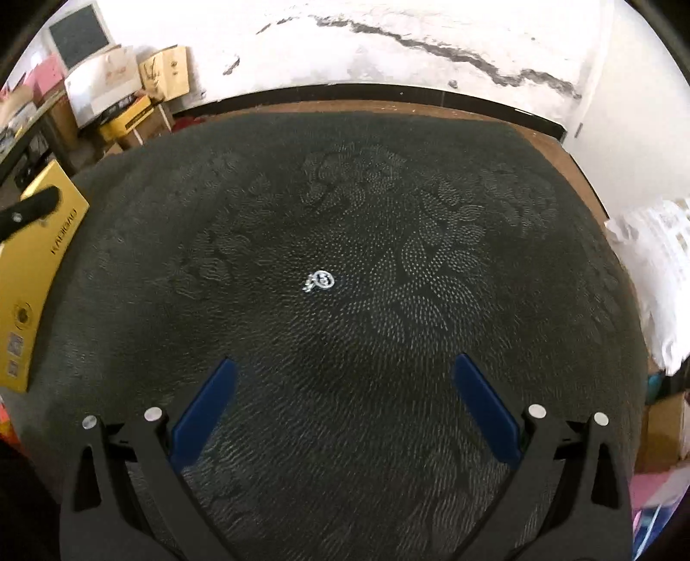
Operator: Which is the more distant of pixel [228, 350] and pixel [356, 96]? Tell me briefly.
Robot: Pixel [356, 96] sits farther back.
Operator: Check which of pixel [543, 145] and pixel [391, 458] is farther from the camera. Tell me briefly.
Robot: That would be pixel [543, 145].
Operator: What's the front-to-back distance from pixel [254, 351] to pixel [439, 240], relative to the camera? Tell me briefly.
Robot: About 3.0 centimetres.
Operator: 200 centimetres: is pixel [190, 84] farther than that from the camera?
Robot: no
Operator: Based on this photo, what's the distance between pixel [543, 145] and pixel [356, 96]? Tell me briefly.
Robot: 109.1 centimetres or so.
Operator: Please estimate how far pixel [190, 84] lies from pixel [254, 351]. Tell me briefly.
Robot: approx 182.3 centimetres
